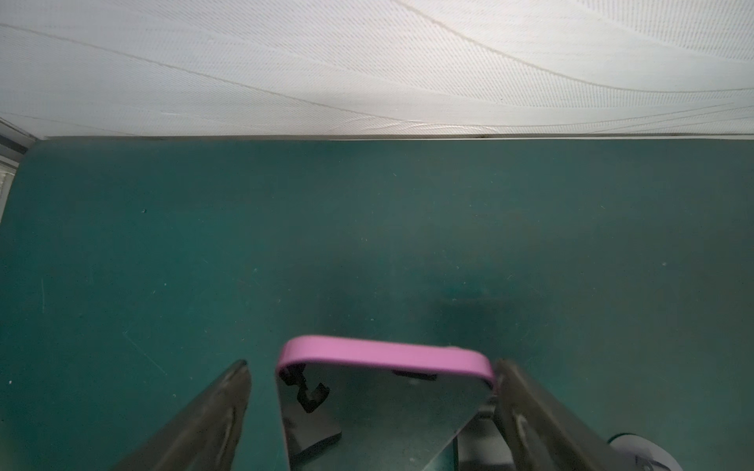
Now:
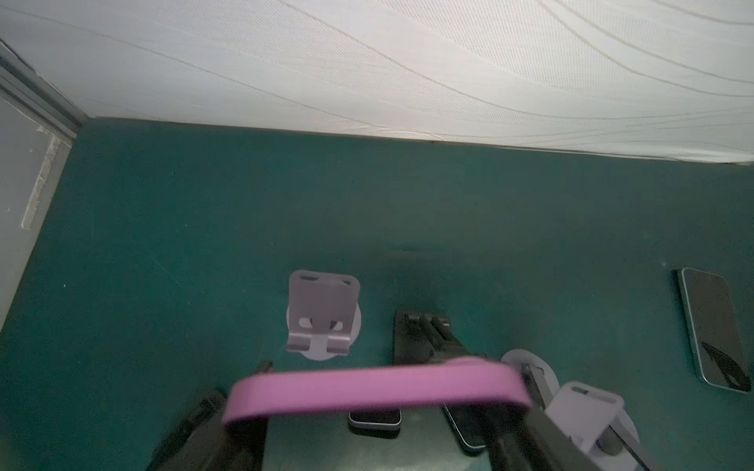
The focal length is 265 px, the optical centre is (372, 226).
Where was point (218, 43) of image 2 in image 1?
[177, 22]
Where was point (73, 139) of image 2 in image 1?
[15, 169]
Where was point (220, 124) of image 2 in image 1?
[204, 134]
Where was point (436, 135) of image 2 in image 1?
[490, 128]
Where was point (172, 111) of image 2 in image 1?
[138, 123]
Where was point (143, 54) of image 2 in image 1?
[73, 49]
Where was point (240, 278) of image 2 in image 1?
[240, 353]
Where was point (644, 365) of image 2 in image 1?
out of view
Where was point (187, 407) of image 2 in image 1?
out of view
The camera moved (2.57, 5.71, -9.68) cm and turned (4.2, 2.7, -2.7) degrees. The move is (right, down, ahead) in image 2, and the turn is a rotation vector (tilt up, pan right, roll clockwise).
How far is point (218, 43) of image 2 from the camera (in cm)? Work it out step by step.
In image 1: (177, 22)
Lens distortion: small, but non-square pixels can throw off triangulation
Depth ≈ 28.4 cm
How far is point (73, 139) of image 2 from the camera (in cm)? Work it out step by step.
In image 1: (15, 169)
Lens distortion: small
Without the rotation = (15, 169) rotated by (-4.2, -2.7, 2.7) degrees = (-13, 168)
Parallax in x = -13 - 73 = -86 px
Pixels from centre = -13 - 372 = -385 px
Depth = (focal length · move right - pixels from centre · move ahead) / parallax = (265 · 2.57 - (-385) · (-9.68)) / (-86) = (681.05 - 3726.8) / (-86) = -3045.75 / (-86) = 35.4 cm
